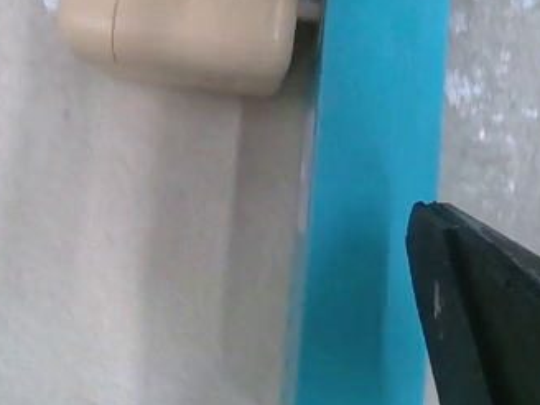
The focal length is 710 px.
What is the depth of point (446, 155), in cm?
22.1
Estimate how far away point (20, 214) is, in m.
0.22
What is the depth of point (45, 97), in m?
0.22
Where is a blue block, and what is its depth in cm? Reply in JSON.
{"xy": [356, 351], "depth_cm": 16.7}
